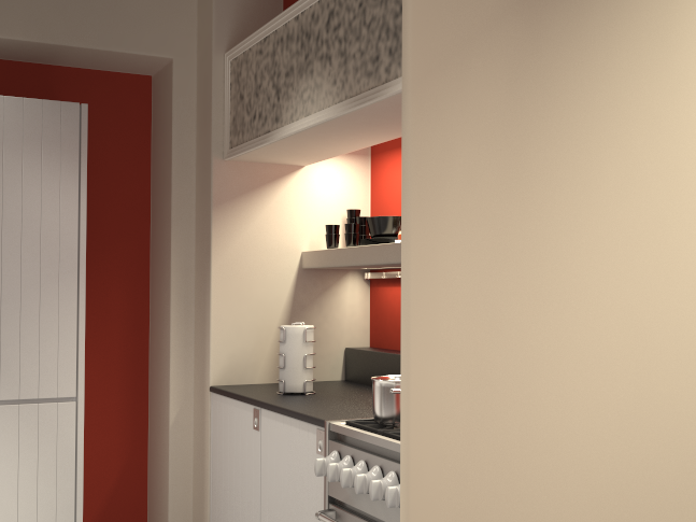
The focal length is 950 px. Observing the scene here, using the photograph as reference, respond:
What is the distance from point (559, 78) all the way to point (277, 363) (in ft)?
14.4

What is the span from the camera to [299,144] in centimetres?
403

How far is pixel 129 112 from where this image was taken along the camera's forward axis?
5.06m

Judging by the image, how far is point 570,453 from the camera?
0.85 ft

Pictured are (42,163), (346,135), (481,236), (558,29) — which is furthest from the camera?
(42,163)

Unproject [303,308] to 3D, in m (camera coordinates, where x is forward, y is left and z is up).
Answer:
(4.68, 0.21, -0.23)

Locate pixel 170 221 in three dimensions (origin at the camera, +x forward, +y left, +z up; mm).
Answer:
(4715, 864, 194)

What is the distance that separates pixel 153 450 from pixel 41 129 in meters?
1.75

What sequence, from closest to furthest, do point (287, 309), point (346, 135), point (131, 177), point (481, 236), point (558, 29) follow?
point (558, 29) < point (481, 236) < point (346, 135) < point (287, 309) < point (131, 177)

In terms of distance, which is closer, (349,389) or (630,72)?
(630,72)

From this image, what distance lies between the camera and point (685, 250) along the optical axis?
0.22 metres

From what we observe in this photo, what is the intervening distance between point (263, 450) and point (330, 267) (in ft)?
3.24

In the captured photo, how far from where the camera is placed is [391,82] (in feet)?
9.84

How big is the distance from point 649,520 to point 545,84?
0.41 feet

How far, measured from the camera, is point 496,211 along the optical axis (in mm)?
295

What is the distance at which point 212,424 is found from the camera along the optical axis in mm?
4448

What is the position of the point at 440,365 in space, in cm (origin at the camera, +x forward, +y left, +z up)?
(32, -3, -4)

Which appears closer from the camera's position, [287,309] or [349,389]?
[349,389]

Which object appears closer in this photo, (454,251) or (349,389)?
(454,251)

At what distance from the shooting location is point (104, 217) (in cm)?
499

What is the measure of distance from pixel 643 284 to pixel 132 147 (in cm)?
501

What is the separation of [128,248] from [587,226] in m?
4.93

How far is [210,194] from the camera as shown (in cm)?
452
